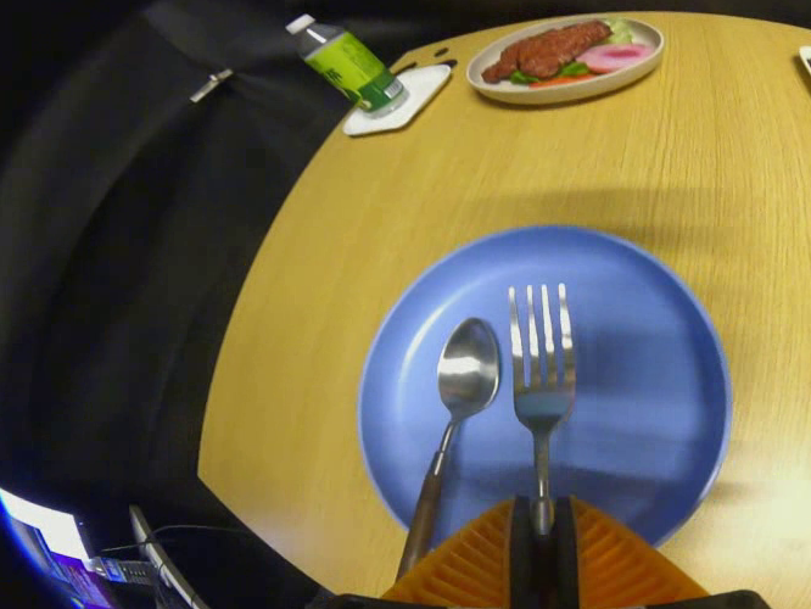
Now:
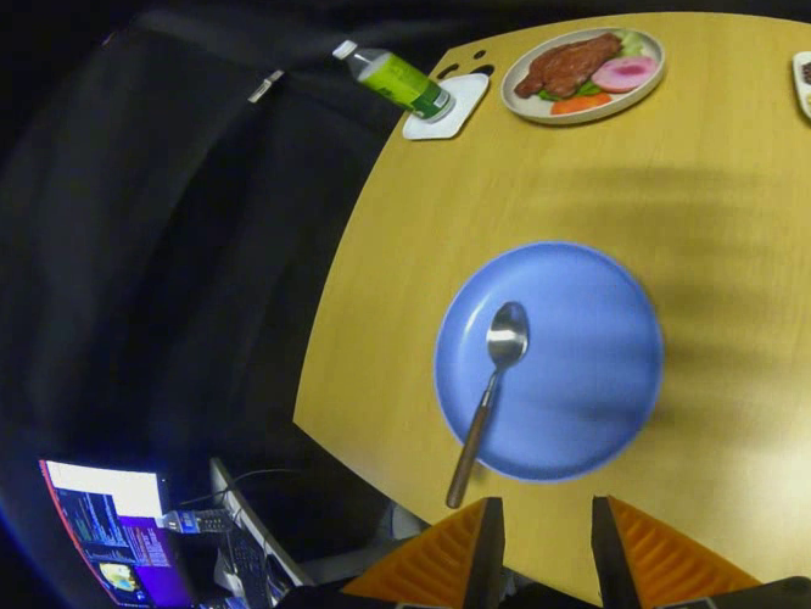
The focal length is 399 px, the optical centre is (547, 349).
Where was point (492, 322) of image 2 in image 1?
[446, 345]
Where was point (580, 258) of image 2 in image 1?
[575, 245]
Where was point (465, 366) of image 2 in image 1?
[406, 411]
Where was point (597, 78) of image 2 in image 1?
[583, 60]
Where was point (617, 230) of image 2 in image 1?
[622, 218]
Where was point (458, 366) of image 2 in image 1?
[395, 410]
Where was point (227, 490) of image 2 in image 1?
[147, 542]
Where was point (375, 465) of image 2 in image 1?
[294, 543]
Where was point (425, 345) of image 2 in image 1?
[350, 381]
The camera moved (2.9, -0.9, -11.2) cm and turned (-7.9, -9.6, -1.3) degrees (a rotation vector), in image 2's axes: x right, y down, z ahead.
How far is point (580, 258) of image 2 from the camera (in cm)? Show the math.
Match in image 1: (575, 245)
Lens distortion: too large to triangulate
Depth ≈ 31.3 cm
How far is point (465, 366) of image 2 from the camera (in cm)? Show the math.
Match in image 1: (406, 411)
Lens distortion: too large to triangulate
Depth ≈ 35.6 cm
